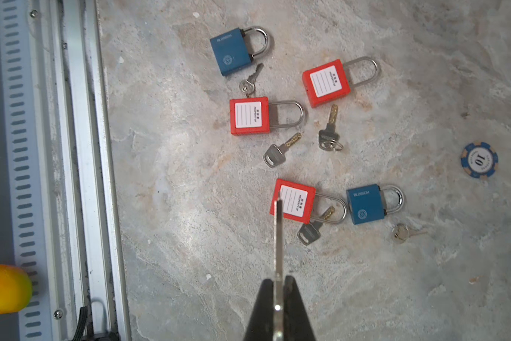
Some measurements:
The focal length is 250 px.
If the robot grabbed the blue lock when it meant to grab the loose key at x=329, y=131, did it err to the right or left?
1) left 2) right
1)
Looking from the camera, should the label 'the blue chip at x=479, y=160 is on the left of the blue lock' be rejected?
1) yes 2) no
1)
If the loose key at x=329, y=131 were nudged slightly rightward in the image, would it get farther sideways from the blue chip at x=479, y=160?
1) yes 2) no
2)
